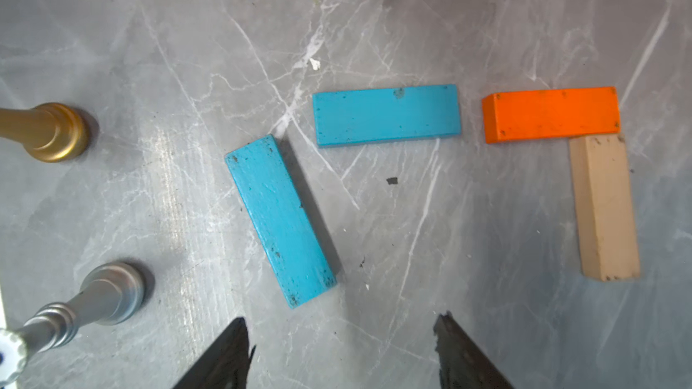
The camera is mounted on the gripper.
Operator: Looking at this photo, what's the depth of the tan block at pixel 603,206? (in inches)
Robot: 7.1 inches.
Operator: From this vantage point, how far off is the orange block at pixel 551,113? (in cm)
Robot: 18.0 centimeters.
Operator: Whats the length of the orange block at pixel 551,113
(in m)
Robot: 0.092 meters.
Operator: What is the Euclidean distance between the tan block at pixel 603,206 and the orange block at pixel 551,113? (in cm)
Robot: 6.6 centimeters.
